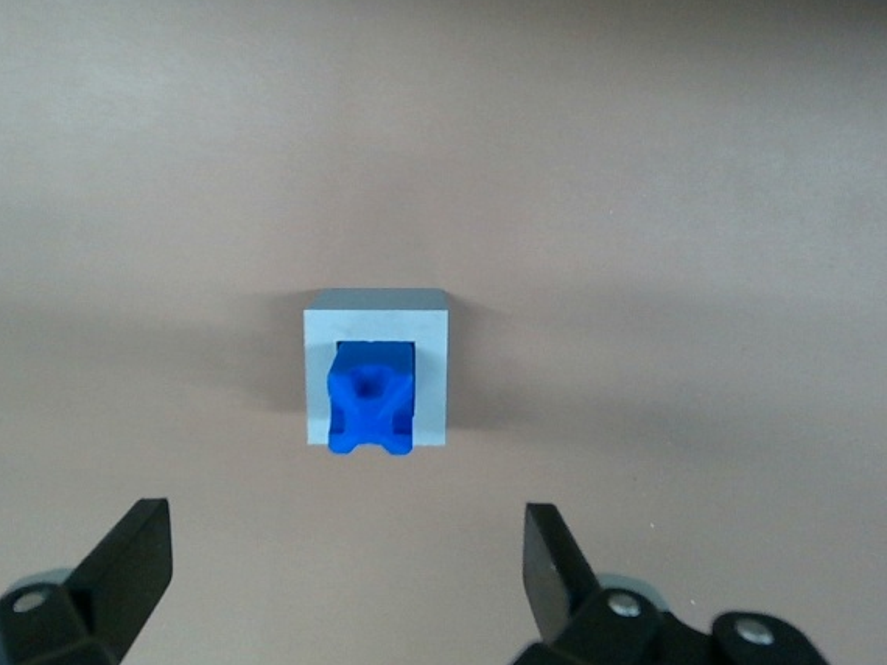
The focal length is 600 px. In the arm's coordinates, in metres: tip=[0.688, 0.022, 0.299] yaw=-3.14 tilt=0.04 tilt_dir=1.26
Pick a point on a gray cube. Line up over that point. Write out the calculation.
Gray cube: pixel (377, 324)
Going straight down, the gripper lands at: (386, 321)
Offset right in the picture: about -0.005 m
Offset up in the picture: about -0.002 m
Picture right, in the arm's axes = (cos(yaw), sin(yaw)) = (cos(-3.14), sin(-3.14)) = (-1.000, -0.002)
Picture up, in the arm's axes = (-sin(yaw), cos(yaw)) = (0.002, -1.000)
Move = offset right * picture right + offset up * picture up = -0.005 * (-1.000, -0.002) + (-0.002) * (0.002, -1.000) = (0.005, 0.002) m
Goal = tip + move = (0.688, 0.022) + (0.005, 0.002) = (0.693, 0.024) m
Distance to move = sqrt(0.005^2 + 0.002^2) = 0.005 m
Lined up already (within 0.02 m)? 0.005 < 0.02, so yes
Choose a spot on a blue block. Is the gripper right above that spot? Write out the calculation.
Blue block: pixel (369, 401)
Going straight down, the gripper lands at: (386, 321)
Offset right in the picture: about -0.007 m
Offset up in the picture: about -0.028 m
Picture right, in the arm's axes = (cos(yaw), sin(yaw)) = (cos(-3.14), sin(-3.14)) = (-1.000, -0.002)
Picture up, in the arm's axes = (-sin(yaw), cos(yaw)) = (0.002, -1.000)
Move = offset right * picture right + offset up * picture up = -0.007 * (-1.000, -0.002) + (-0.028) * (0.002, -1.000) = (0.007, 0.028) m
Goal = tip + move = (0.688, 0.022) + (0.007, 0.028) = (0.695, 0.050) m
Distance to move = sqrt(0.007^2 + 0.028^2) = 0.029 m
Lined up (within 0.02 m)? 0.029 >= 0.02, so no
